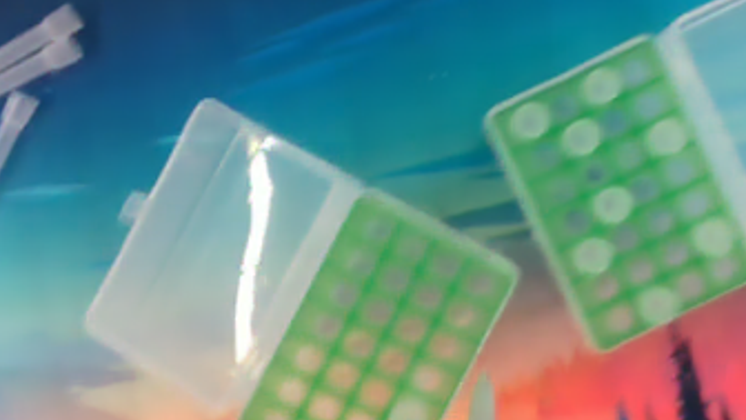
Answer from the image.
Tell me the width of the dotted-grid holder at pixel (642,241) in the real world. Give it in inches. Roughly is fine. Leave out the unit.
3
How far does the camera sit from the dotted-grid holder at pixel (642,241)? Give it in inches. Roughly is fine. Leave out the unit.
18
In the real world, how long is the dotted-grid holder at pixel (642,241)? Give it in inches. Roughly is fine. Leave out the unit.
5
